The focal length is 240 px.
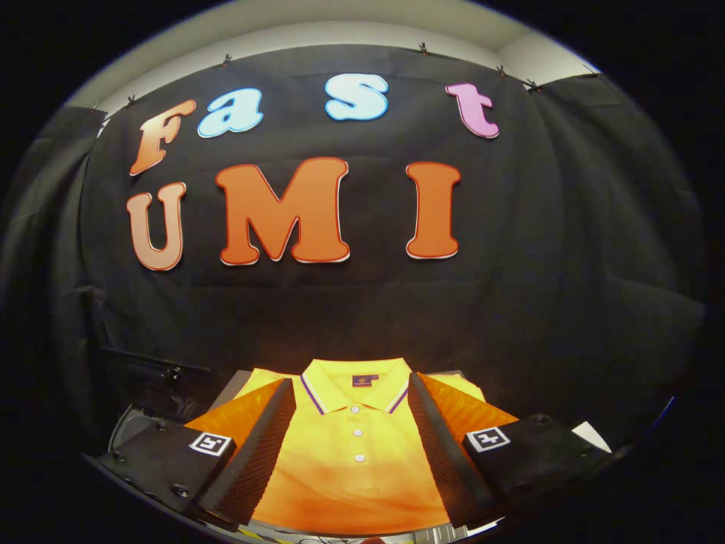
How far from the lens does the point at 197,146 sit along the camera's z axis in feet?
1.746

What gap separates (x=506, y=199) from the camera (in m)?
0.642

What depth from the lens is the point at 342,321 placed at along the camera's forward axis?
72.0 centimetres

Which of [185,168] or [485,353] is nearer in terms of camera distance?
[185,168]

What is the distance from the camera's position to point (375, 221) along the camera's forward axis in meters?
0.645

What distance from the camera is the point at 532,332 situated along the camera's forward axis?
759 millimetres

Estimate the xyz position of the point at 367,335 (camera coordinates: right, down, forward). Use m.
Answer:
(0.016, 0.228, 0.736)

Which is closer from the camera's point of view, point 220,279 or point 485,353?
point 220,279

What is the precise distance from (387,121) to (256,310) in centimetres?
76.2

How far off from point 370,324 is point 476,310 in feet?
1.154

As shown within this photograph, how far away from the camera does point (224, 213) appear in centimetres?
59.9

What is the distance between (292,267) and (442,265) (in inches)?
16.98

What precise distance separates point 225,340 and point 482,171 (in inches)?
41.20

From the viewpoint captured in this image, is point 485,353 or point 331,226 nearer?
point 331,226

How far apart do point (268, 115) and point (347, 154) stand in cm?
29.8

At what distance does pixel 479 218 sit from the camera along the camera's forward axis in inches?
25.74

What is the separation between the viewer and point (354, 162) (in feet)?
1.961

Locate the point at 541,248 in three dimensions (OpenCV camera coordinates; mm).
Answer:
(630, -97, 681)

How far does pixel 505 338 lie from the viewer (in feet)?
2.467

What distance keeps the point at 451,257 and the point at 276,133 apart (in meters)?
0.662

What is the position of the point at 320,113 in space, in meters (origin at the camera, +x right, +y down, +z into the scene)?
(-0.115, -0.530, 0.553)
